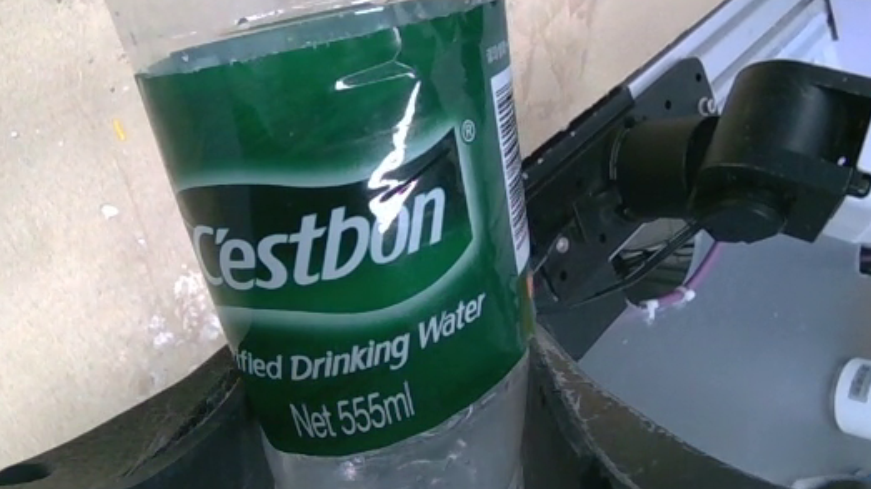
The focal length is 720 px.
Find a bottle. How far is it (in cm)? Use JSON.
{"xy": [318, 65], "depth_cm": 8.4}
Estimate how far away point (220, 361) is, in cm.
11.4
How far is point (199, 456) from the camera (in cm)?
8.1
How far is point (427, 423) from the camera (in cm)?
10.4
